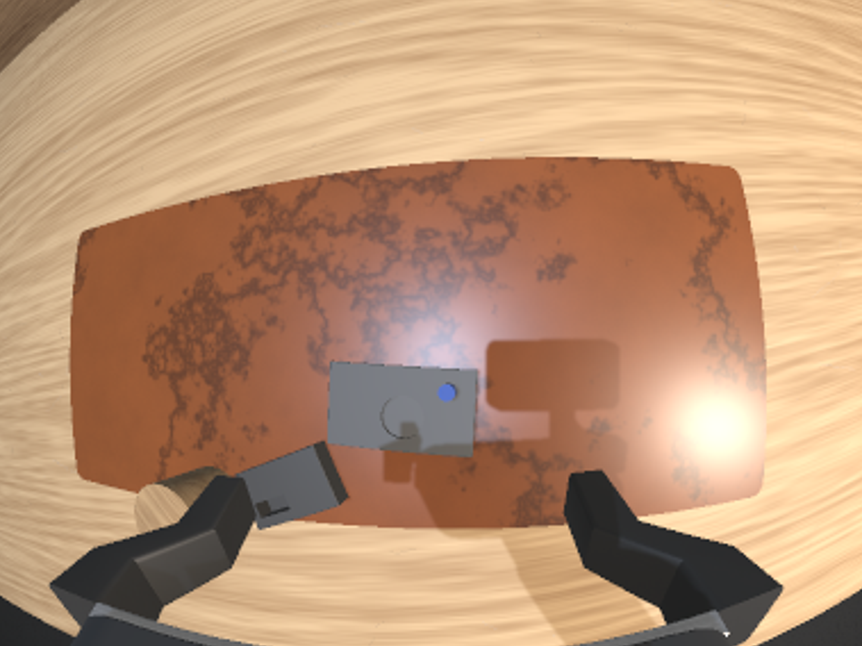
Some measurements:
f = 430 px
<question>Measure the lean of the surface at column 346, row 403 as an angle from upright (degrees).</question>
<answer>90°</answer>
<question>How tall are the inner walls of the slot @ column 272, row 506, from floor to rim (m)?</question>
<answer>0.016m</answer>
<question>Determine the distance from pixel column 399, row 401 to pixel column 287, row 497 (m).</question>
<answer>0.098m</answer>
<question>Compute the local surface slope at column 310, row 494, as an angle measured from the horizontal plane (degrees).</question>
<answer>0°</answer>
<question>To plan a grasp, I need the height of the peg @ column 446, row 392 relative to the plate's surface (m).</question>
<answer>0.013m</answer>
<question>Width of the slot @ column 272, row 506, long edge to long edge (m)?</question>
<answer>0.011m</answer>
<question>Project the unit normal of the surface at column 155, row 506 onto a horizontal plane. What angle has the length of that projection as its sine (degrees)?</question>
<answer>0°</answer>
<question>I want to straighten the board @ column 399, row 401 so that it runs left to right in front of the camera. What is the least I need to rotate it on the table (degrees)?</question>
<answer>3°</answer>
